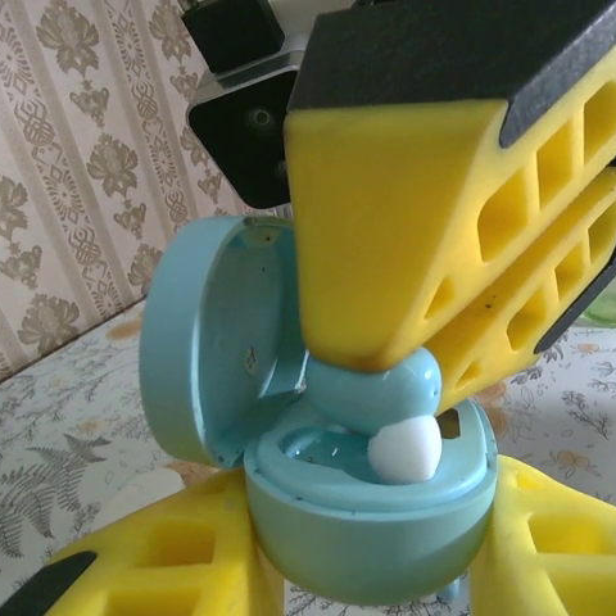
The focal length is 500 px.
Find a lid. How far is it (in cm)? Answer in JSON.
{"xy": [221, 340], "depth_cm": 8.1}
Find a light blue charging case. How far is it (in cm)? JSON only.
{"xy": [352, 538], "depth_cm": 6.1}
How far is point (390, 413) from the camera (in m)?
0.07
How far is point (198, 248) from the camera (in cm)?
6.8
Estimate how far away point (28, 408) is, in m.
0.45
